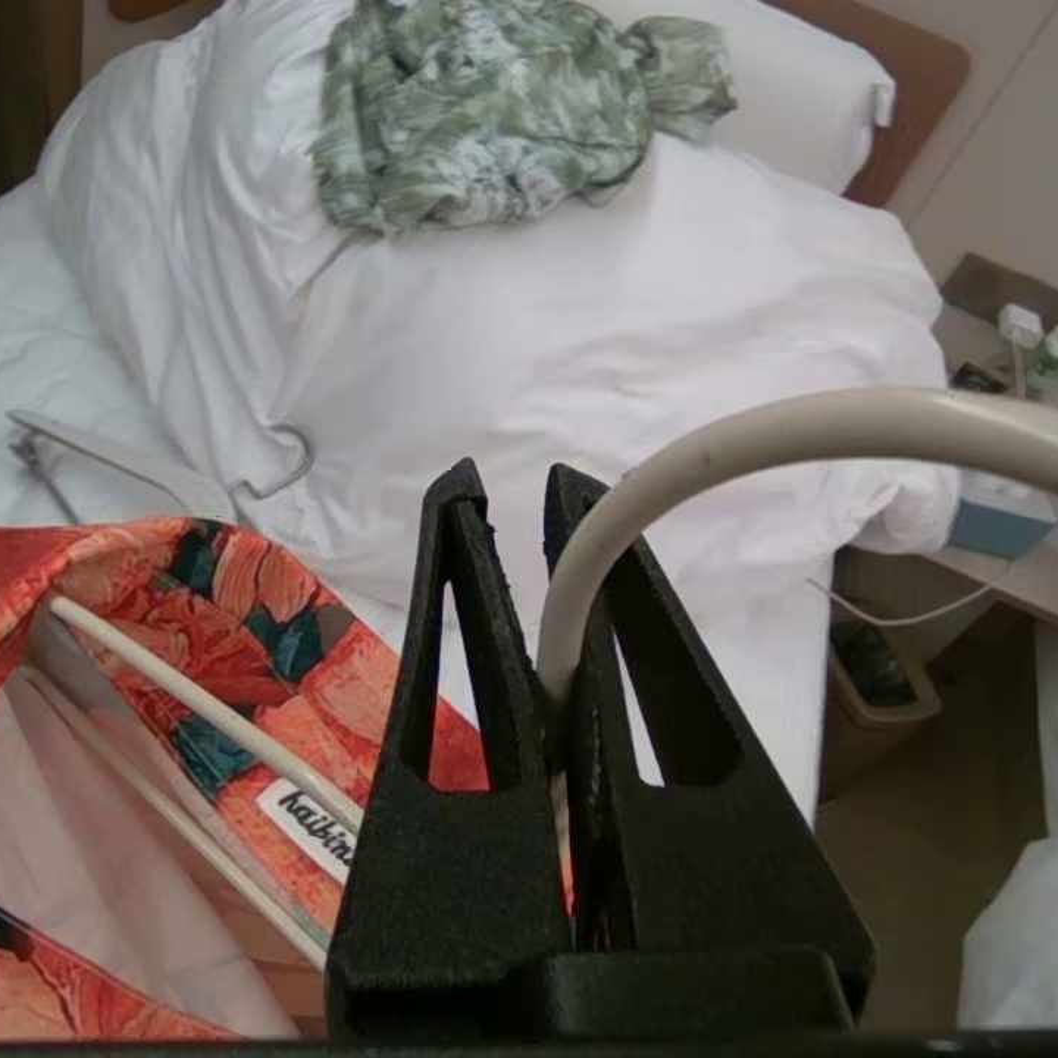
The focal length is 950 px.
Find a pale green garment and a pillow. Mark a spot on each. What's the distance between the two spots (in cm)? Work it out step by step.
Pale green garment: at (500, 105), depth ≈ 86.1 cm
Pillow: at (813, 85), depth ≈ 121.3 cm
Offset in the image plane ≈ 45.9 cm
Depth offset = 121.3 - 86.1 = 35.2 cm
Distance = sqrt(offset in the image plane^2 + depth offset^2) = sqrt(45.9^2 + 35.2^2) = 57.8 cm
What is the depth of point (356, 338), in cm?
90.2
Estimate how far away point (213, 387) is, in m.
0.975
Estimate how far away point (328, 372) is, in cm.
92.1
